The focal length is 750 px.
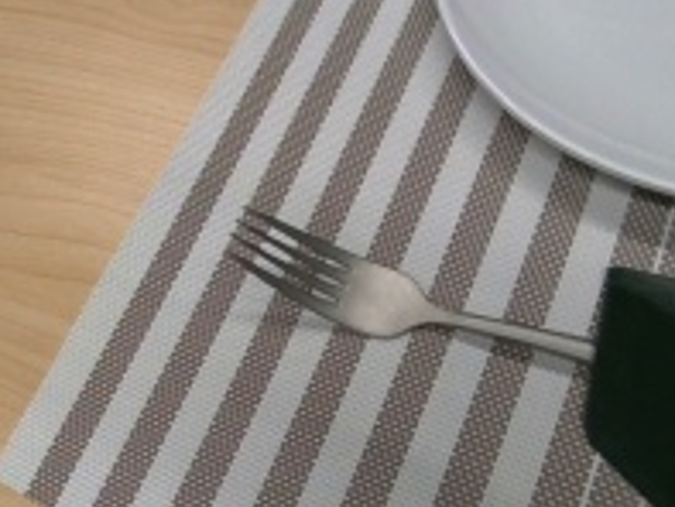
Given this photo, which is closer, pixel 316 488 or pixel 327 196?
pixel 316 488

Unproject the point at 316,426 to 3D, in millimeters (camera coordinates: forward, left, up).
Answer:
(225, 7, -52)

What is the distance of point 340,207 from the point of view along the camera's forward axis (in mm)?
256

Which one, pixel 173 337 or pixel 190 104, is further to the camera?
pixel 190 104

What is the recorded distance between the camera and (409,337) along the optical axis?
23.5 cm

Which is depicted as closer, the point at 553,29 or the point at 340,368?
the point at 340,368

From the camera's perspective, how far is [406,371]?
23.0cm

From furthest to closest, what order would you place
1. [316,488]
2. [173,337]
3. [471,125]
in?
[471,125], [173,337], [316,488]

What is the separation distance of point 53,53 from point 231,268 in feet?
0.44

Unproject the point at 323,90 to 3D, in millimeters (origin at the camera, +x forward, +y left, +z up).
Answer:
(278, 6, 60)

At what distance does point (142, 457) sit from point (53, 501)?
0.03 meters

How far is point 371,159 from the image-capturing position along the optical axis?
0.26 metres

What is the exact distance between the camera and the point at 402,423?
0.22 metres

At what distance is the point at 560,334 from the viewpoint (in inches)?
9.03

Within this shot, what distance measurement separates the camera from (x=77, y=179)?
27.2 cm

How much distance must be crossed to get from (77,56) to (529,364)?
21.2cm

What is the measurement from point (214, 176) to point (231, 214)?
0.02 metres

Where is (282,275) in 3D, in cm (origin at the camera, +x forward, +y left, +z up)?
(24.7, 1.9, -0.7)

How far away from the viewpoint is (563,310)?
9.24 inches

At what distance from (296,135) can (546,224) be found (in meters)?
0.09

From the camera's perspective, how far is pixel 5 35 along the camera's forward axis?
309 mm

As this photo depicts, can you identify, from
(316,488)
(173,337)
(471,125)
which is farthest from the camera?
(471,125)

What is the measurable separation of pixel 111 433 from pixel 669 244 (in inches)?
7.04
